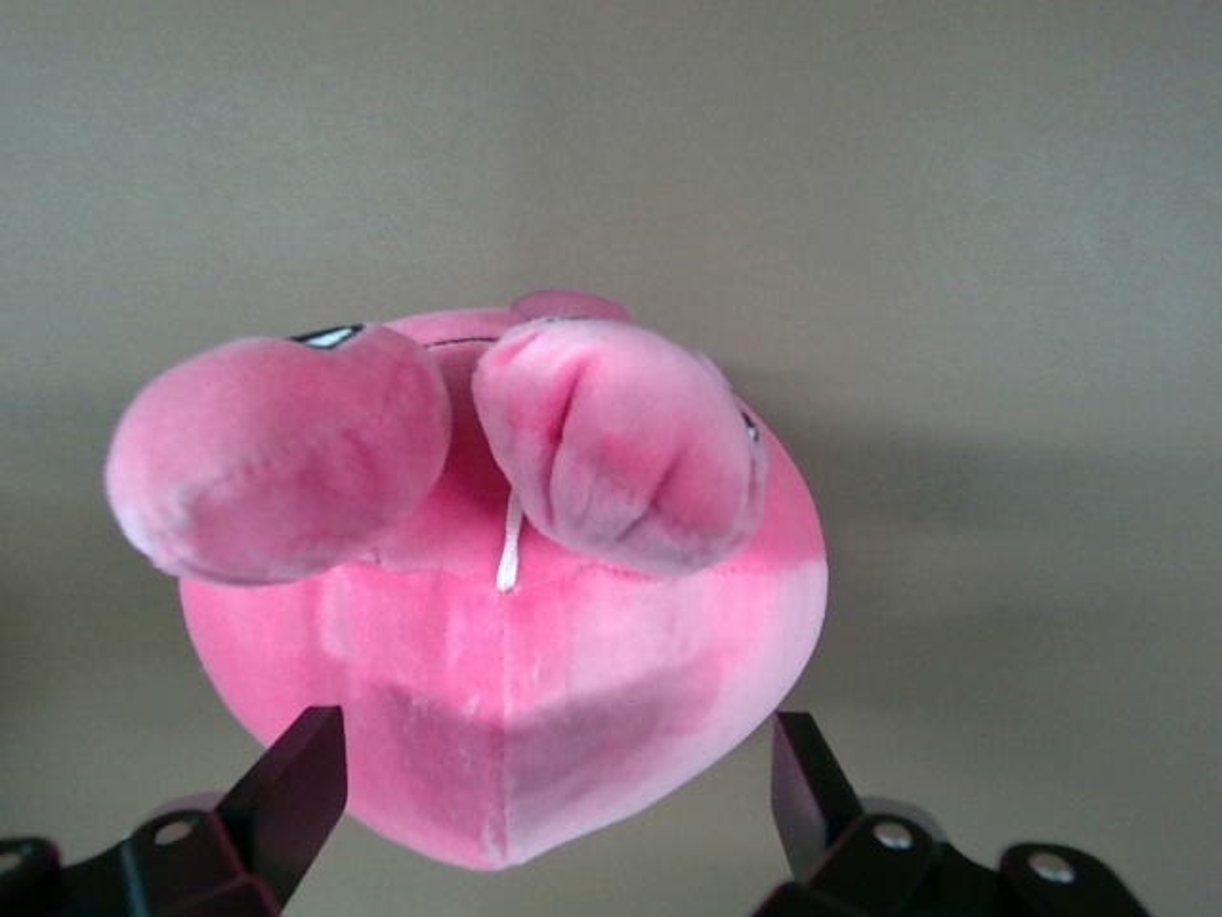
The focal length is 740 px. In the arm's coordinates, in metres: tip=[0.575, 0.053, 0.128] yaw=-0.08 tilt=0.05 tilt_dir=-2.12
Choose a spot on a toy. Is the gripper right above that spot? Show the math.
Toy: pixel (510, 533)
Where the gripper would land: (567, 730)
Offset right in the image: about -0.010 m
Offset up in the image: about 0.048 m
Image right, in the arm's axes = (cos(yaw), sin(yaw)) = (cos(-0.08), sin(-0.08)) = (0.997, -0.080)
Image up, in the arm's axes = (-sin(yaw), cos(yaw)) = (0.080, 0.997)
Move = offset right * image right + offset up * image up = -0.010 * (0.997, -0.080) + 0.048 * (0.080, 0.997) = (-0.006, 0.049) m
New position = tip + move = (0.575, 0.053) + (-0.006, 0.049) = (0.569, 0.102) m
Length of the move = sqrt((-0.006)^2 + 0.049^2) = 0.049 m
Lined up (within 0.02 m)? 0.049 >= 0.02, so no
